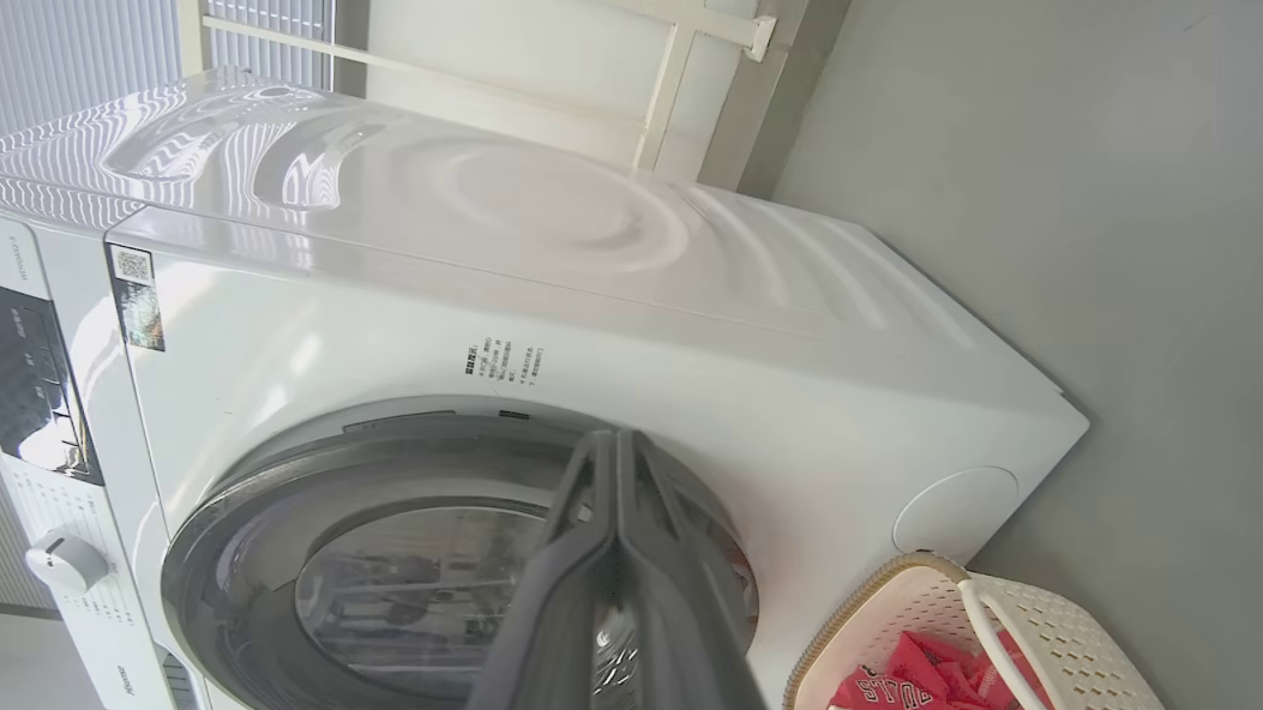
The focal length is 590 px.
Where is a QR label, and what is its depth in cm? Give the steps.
Position in the image: (136, 283)
Edge pixels: (127, 247), (142, 347)
Apparent size = √((142 − 127)² + (347 − 247)²) = 101 px
Physical size ≈ 6.2 cm
Depth = focal length × physical size / apparent size = 590 × 6.2 / 101 = 36.2 cm
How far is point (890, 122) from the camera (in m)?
0.835
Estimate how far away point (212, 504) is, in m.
0.380
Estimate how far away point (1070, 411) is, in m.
0.478
